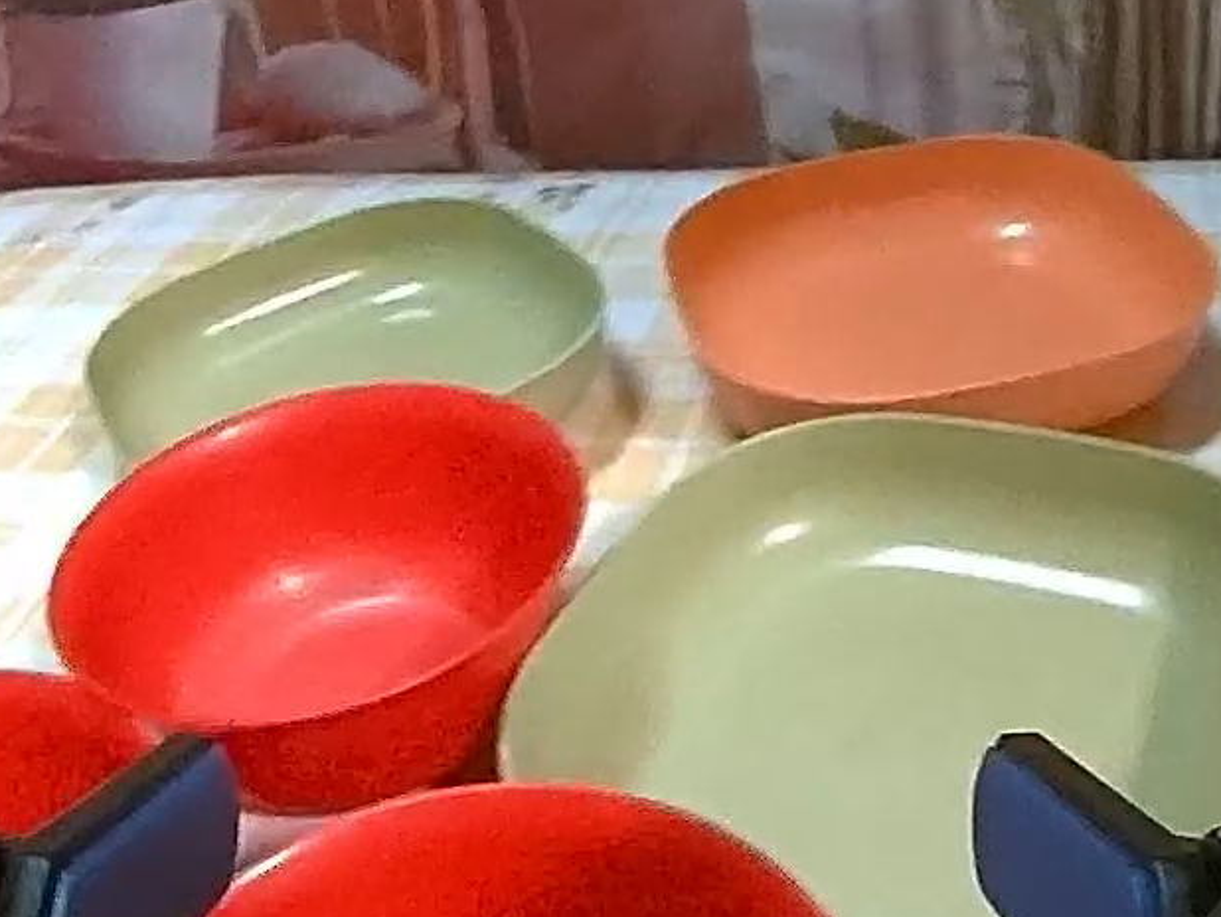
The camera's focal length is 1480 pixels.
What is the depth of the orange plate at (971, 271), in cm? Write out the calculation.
True size ≈ 15.4 cm
Edges: (668, 283), (1218, 280)
Apparent size = sqrt((1218 - 668)^2 + (283 - 280)^2) = 550 px
Distance = focal length * true size / apparent size = 1480 * 15.4 / 550 = 41.4 cm
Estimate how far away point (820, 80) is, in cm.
61.4
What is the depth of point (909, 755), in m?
0.286
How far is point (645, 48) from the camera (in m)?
0.634
